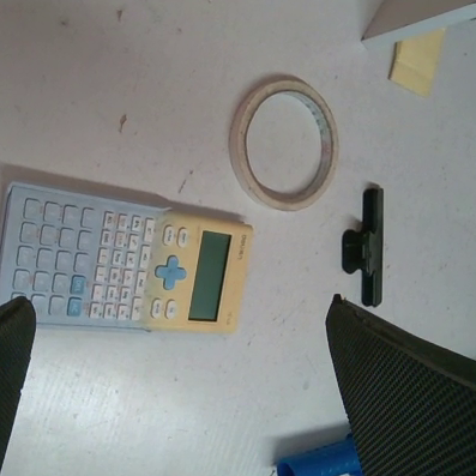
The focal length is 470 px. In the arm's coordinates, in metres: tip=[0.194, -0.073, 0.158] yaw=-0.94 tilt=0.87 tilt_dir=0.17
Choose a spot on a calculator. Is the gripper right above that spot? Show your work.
Calculator: pixel (97, 263)
Going straight down, the gripper lands at: (69, 256)
Gap right in the picture ≈ 0.016 m
Gap up in the picture ≈ -0.005 m
Picture right, in the arm's axes = (cos(yaw), sin(yaw)) = (cos(-0.94), sin(-0.94)) = (0.590, -0.808)
Picture up, in the arm's axes = (-sin(yaw), cos(yaw)) = (0.808, 0.590)
Move = gap right × picture right + gap up × picture up = 0.016 × (0.590, -0.808) + (-0.005) × (0.808, 0.590) = (0.005, -0.016) m
New position = tip + move = (0.194, -0.073) + (0.005, -0.016) = (0.199, -0.089) m
Distance to move = √(0.005² + (-0.016)²) = 0.017 m
Lined up (within 0.02 m)? 0.017 < 0.02, so yes
